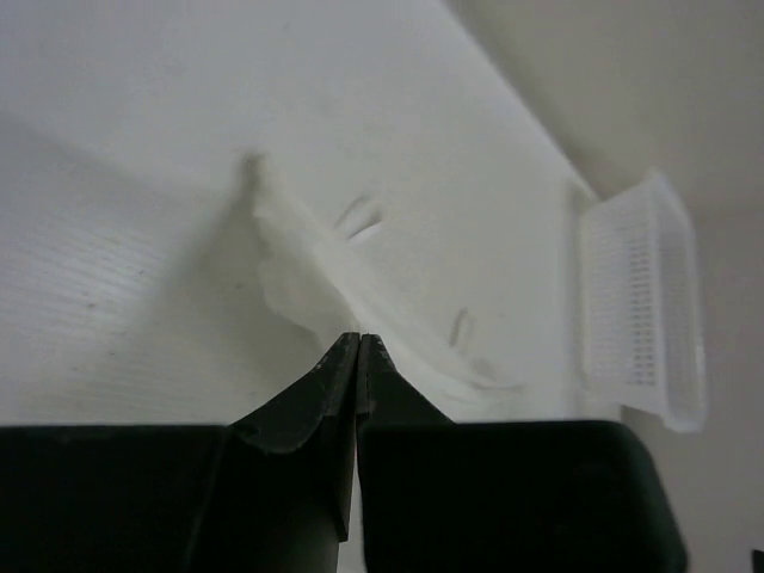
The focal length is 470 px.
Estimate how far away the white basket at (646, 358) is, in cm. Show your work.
Real size ~ 30.2 cm
Edges: (635, 186), (648, 411)
Size in the image = sqrt((648 - 635)**2 + (411 - 186)**2) = 225 px
Distance = focal length * real size / size in the image = 470 * 30.2 / 225 = 63.1 cm
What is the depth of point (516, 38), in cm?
53.9
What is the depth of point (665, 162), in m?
0.69
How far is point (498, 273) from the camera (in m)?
0.50
